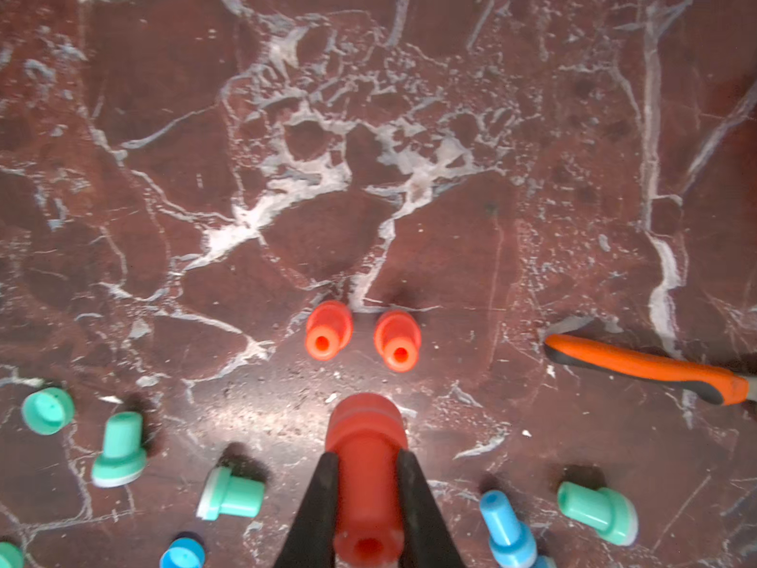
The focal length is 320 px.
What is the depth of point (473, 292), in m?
0.19
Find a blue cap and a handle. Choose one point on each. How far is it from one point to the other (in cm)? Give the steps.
Blue cap: at (185, 550), depth ≈ 21.6 cm
Handle: at (716, 385), depth ≈ 17.7 cm
Gap in the image plane ≈ 33.4 cm
Depth gap = 21.6 - 17.7 = 3.9 cm
Straight-line distance = √(gap in the image plane² + depth gap²) = √(33.4² + 3.9²) = 33.6 cm
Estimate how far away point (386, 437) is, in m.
0.09
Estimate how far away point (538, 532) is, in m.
0.21
